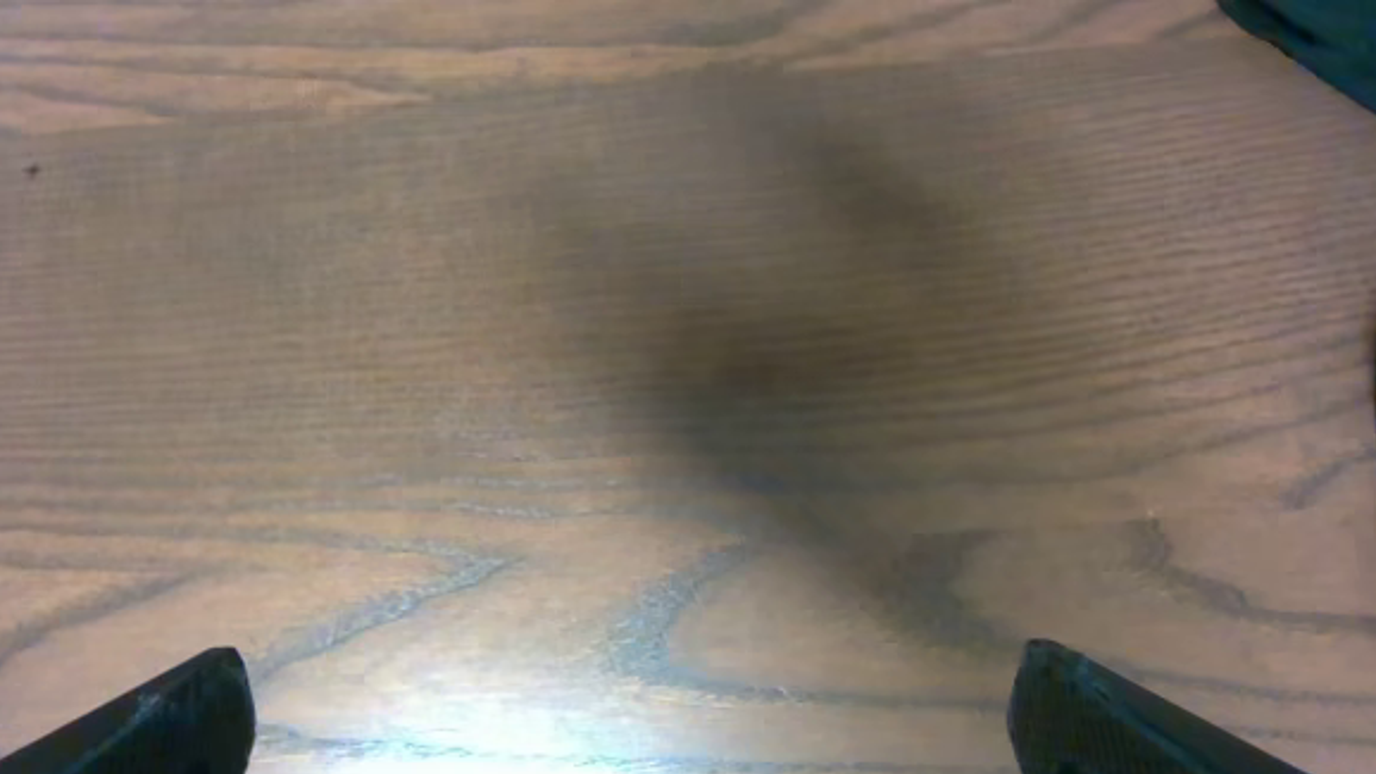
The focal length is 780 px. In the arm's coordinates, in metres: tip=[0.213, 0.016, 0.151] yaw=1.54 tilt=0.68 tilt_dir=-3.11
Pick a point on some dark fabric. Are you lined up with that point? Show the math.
Dark fabric: at (1353, 60)
Where the gripper would land if it went straight down: (650, 654)
Error right in the image ≈ 0.254 m
Error up in the image ≈ 0.209 m
Image right, in the arm's axes = (cos(yaw), sin(yaw)) = (cos(1.54), sin(1.54)) = (0.031, 1.000)
Image up, in the arm's axes = (-sin(yaw), cos(yaw)) = (-1.000, 0.031)
Move = error right × image right + error up × image up = 0.254 × (0.031, 1.000) + 0.209 × (-1.000, 0.031) = (-0.201, 0.260) m
Target = tip + move = (0.213, 0.016) + (-0.201, 0.260) = (0.012, 0.276) m
Distance to move = √((-0.201)² + 0.260²) = 0.329 m
Lined up (within 0.02 m)? 0.329 ≥ 0.02, so no
